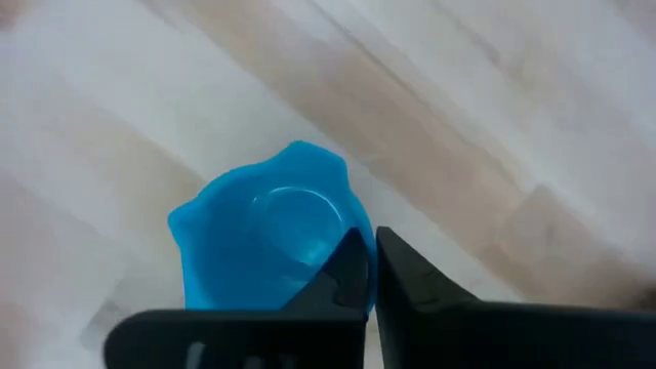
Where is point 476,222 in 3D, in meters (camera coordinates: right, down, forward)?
(0.062, 0.016, 0.141)

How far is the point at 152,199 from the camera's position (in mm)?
131

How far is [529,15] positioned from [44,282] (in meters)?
0.22

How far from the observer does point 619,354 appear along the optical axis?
0.115 ft

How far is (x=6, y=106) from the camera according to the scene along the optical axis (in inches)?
4.78

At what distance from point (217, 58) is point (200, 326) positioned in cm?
11.2

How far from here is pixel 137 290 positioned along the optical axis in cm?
13.7

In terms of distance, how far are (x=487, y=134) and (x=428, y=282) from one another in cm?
8.9

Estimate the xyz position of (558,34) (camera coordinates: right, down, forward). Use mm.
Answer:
(89, -60, 130)

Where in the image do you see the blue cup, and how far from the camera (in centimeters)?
(269, 241), 11.9 centimeters

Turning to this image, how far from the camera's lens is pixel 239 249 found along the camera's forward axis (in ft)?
0.38

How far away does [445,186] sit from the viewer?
13.8 centimetres

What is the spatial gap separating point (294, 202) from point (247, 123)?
3.6 centimetres

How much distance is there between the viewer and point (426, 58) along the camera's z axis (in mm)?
128

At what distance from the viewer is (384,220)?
13.9 cm
